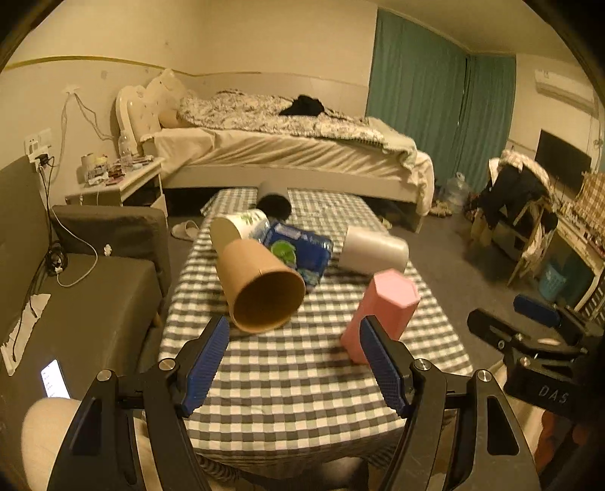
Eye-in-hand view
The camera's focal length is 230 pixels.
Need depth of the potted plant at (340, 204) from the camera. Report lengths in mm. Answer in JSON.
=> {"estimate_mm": null}
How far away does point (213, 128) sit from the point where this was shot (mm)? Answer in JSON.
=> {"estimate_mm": 1199}
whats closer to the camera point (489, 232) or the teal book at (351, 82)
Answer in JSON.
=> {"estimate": null}
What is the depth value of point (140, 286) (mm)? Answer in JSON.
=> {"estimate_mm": 566}
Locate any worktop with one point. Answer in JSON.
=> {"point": [302, 382]}
